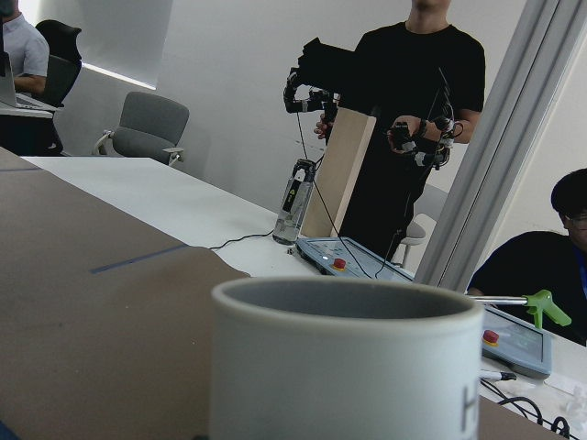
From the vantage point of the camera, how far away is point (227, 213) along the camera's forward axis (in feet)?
4.271

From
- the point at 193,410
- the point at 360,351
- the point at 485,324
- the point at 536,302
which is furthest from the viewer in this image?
the point at 536,302

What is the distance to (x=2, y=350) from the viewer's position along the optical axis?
39.0cm

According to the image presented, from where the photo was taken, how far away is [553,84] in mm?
442

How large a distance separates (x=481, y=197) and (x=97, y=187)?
40.55 inches

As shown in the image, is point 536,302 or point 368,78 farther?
point 368,78

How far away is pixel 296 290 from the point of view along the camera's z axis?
0.616 feet

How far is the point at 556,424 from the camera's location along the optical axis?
1.903 ft

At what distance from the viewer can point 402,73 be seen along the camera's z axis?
3.665 feet

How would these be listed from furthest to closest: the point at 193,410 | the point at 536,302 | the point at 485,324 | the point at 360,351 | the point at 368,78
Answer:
the point at 368,78 → the point at 536,302 → the point at 485,324 → the point at 193,410 → the point at 360,351

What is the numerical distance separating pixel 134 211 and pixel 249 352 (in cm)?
104.8

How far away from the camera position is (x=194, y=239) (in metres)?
1.027

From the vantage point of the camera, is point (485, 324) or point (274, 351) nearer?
point (274, 351)

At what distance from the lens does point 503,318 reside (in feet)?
3.351

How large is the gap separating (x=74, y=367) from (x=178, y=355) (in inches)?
3.95

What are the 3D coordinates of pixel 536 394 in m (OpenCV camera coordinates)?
(0.450, 0.329, 0.788)

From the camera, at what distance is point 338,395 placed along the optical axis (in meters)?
0.111

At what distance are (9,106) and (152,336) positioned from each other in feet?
5.861

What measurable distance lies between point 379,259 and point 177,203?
60.1cm

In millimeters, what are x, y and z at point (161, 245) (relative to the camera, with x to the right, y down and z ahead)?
(-220, 44, 702)

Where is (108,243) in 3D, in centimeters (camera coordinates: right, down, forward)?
(-28.7, 3.8, 65.4)

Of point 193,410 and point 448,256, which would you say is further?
point 448,256

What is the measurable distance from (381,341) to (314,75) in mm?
1192
